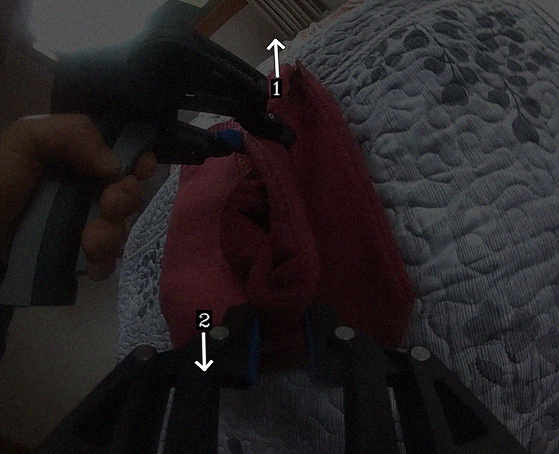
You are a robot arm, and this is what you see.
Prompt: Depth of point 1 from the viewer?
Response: 1317 mm

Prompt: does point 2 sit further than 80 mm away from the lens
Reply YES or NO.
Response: NO

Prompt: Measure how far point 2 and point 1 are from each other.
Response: 1794 mm

